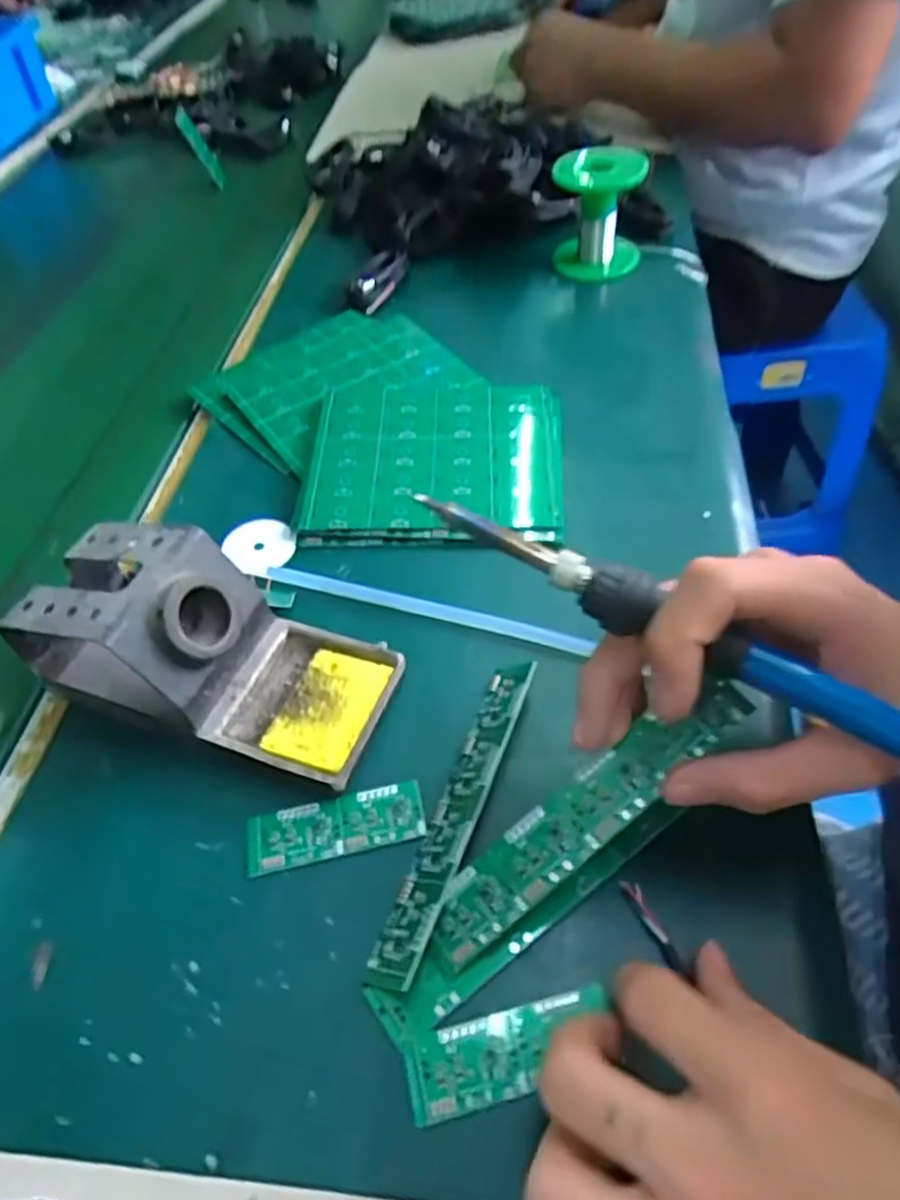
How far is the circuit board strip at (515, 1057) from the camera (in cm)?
25.0
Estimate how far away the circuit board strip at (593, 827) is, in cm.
26.6
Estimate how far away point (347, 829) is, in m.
0.303
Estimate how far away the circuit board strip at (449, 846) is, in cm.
30.1
